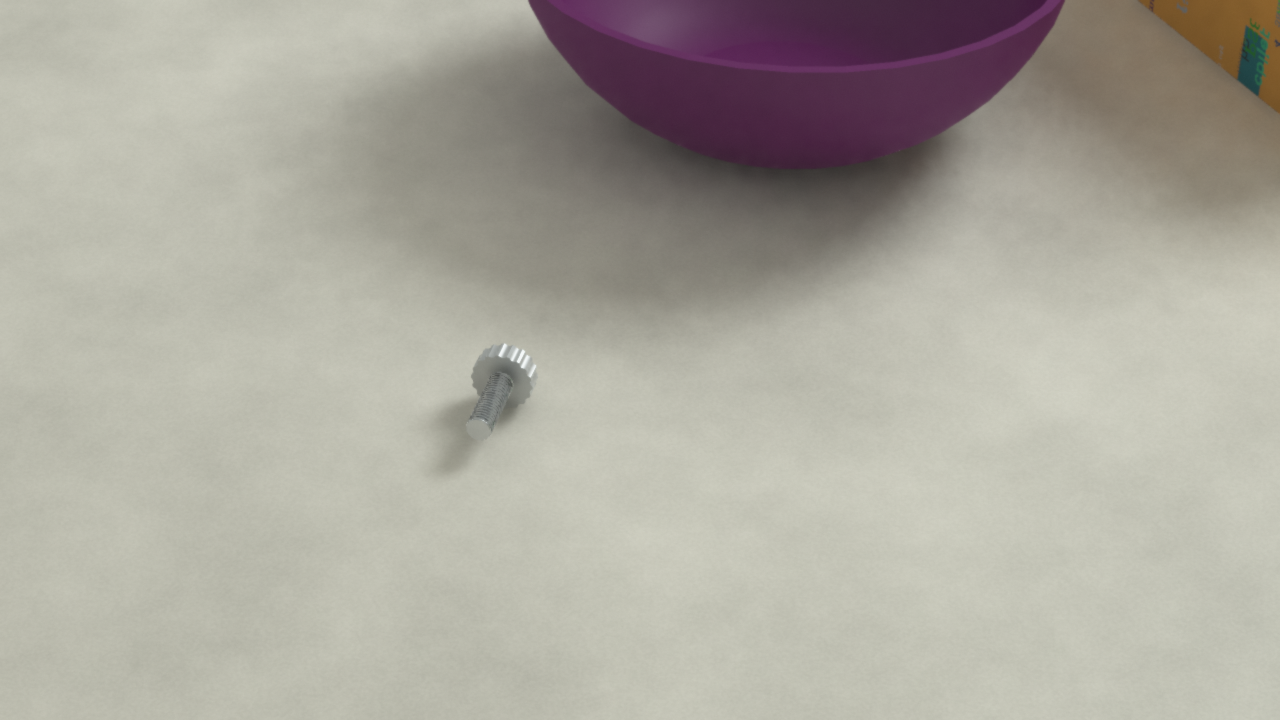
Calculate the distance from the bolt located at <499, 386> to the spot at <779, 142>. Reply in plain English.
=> Close to 0.108 metres.
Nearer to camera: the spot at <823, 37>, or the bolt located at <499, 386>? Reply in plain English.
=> The bolt located at <499, 386>, I think.
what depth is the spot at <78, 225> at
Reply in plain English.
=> Approximately 0.689 metres.
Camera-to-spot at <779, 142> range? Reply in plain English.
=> Maybe 0.680 metres.
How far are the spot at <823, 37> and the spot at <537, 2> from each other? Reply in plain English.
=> ~0.108 metres
